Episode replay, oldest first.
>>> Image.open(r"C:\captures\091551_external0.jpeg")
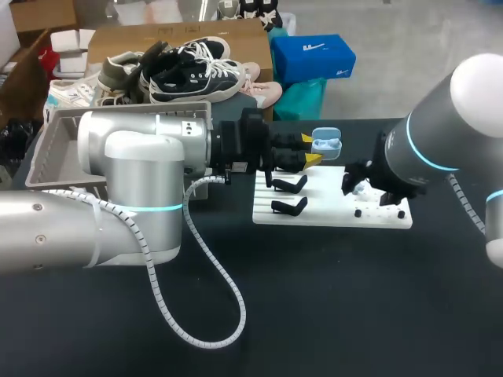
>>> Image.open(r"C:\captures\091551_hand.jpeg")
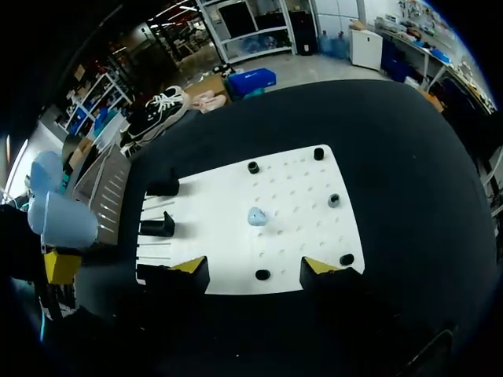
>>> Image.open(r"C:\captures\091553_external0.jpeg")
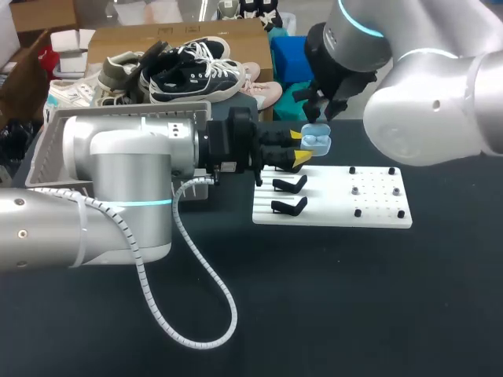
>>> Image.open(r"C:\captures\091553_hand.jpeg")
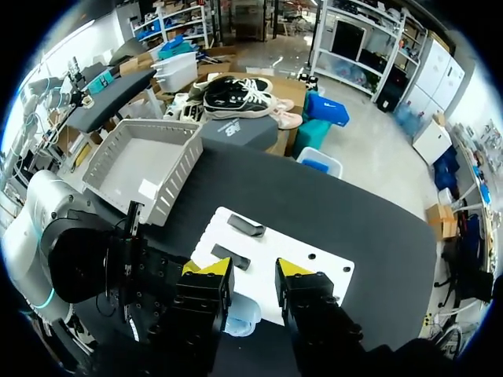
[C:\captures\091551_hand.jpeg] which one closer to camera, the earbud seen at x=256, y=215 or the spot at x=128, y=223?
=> the earbud seen at x=256, y=215
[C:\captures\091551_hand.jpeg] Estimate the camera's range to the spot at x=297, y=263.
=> 0.146m
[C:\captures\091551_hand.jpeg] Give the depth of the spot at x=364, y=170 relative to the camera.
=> 0.171m
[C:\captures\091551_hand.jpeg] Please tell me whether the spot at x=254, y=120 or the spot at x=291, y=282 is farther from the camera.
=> the spot at x=254, y=120
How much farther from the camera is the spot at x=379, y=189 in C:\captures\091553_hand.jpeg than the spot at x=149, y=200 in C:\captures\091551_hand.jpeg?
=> 0.996m
